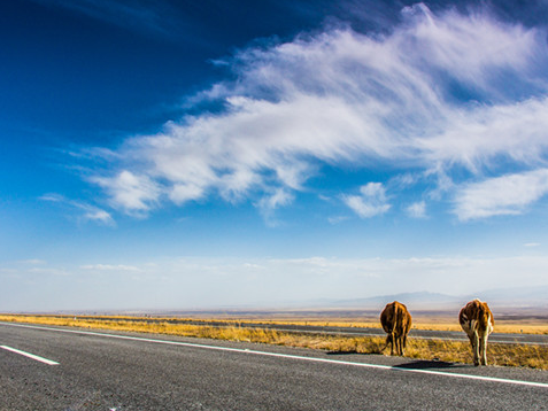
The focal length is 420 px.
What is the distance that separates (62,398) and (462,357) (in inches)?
446

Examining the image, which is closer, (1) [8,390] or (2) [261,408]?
(2) [261,408]

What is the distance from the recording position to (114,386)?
601 centimetres

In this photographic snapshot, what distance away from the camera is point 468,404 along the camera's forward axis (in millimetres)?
4501

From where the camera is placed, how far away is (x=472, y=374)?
6.37 meters

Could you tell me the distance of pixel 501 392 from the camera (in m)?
5.06

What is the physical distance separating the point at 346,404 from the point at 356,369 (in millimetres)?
2524

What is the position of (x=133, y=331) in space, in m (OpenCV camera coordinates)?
(-6.53, 5.99, 20.62)

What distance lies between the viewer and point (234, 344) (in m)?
12.2

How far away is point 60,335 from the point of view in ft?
51.2

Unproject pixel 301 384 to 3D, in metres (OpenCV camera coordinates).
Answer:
(0.39, 2.47, 5.83)

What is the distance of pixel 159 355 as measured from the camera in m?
9.36

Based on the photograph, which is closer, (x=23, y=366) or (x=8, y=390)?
(x=8, y=390)

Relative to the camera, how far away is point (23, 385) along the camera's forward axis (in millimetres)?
6295

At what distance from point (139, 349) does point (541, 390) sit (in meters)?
8.65

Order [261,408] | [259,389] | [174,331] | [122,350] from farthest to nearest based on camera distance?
1. [174,331]
2. [122,350]
3. [259,389]
4. [261,408]

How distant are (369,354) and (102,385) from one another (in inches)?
252

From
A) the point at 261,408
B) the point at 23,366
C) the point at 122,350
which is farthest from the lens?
the point at 122,350

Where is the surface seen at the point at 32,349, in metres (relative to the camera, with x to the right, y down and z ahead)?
(-5.81, 3.53, 10.83)

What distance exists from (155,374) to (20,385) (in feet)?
5.93

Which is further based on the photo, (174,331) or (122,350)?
(174,331)

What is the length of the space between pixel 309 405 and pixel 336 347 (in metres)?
10.6

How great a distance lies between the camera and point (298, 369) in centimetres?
711
